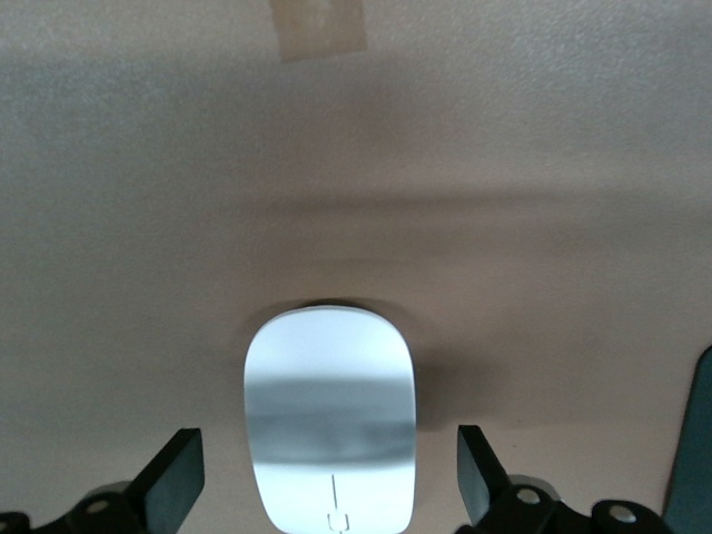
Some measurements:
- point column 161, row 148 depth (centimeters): 13
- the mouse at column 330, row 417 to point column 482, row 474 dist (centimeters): 6
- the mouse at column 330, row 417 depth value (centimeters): 15
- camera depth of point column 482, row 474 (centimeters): 12
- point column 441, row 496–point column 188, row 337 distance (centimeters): 13
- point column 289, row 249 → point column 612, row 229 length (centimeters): 10
